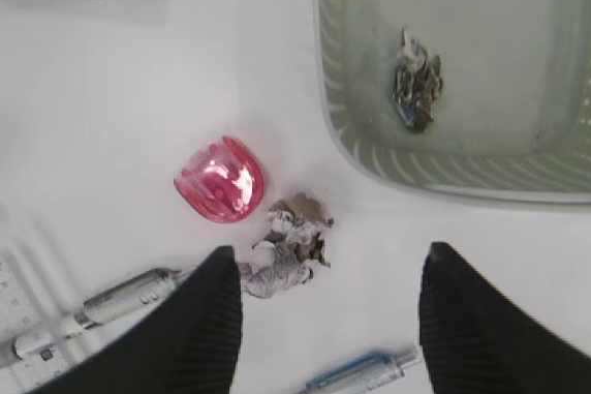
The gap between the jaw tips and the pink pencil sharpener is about 141mm.
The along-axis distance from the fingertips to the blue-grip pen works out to 86mm.
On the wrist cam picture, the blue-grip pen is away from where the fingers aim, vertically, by 143mm down.
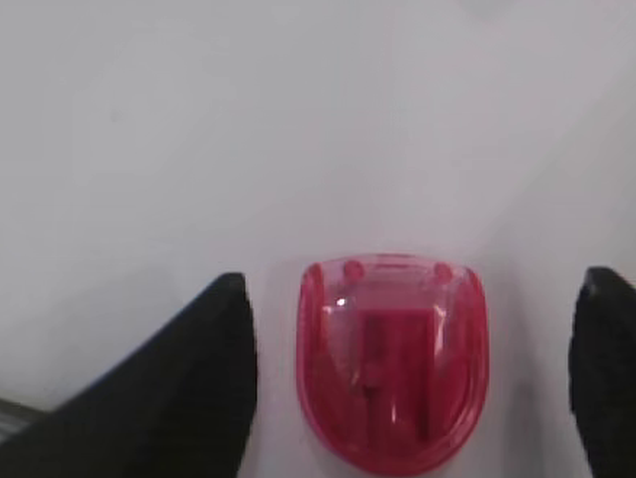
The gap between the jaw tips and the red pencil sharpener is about 22mm.
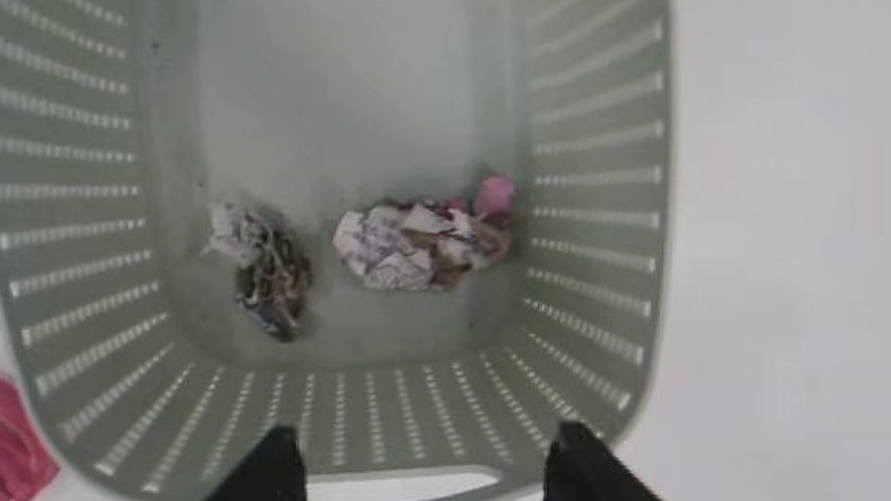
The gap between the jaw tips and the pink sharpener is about 145mm.
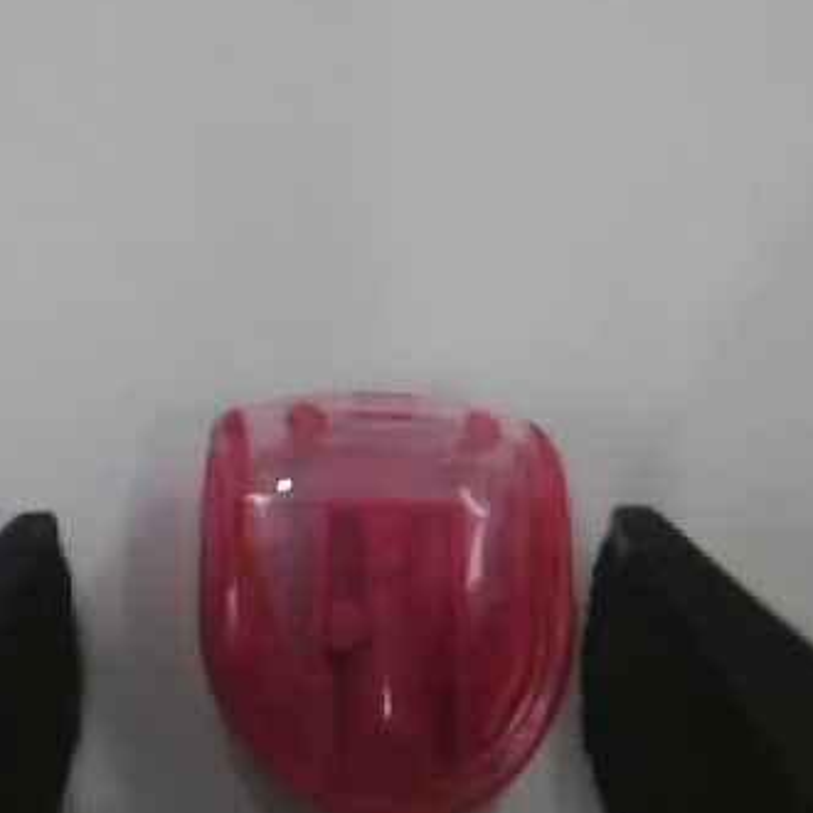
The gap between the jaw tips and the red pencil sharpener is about 9mm.
